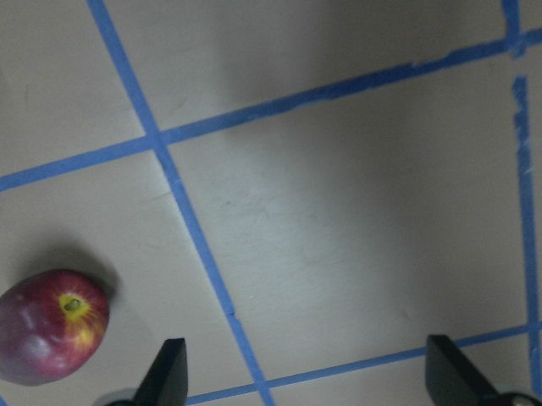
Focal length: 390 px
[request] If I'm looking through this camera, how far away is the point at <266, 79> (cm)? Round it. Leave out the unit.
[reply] 25
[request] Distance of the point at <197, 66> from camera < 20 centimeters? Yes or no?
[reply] No
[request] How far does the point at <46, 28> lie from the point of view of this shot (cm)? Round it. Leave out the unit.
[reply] 24
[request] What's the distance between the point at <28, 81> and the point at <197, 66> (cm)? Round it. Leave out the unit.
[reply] 11
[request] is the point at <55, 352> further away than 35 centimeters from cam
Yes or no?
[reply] No
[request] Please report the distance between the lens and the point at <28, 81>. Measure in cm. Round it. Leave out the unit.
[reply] 25
